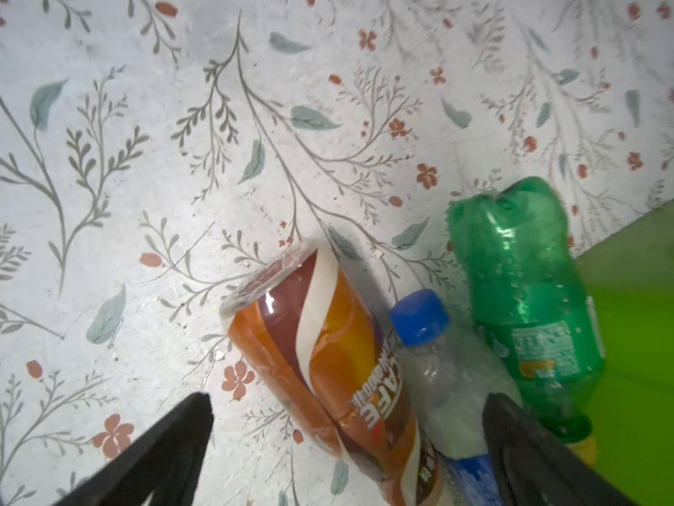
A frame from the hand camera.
If the green bottle at [529, 298] were moved to the other side of the brown bottle at [322, 351], which way would it travel in the picture, right or left?
a: right
b: left
Answer: b
If the brown bottle at [322, 351] and the green bottle at [529, 298] swapped places, which one would move leftward in the picture, the brown bottle at [322, 351] or the green bottle at [529, 298]?
a: the brown bottle
b: the green bottle
Answer: b
